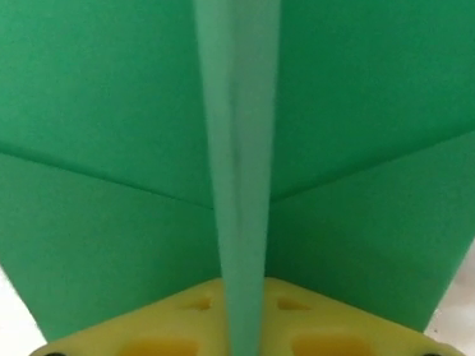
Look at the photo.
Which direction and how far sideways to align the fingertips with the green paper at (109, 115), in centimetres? 2.4 left
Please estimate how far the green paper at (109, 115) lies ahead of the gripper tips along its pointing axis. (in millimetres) 9
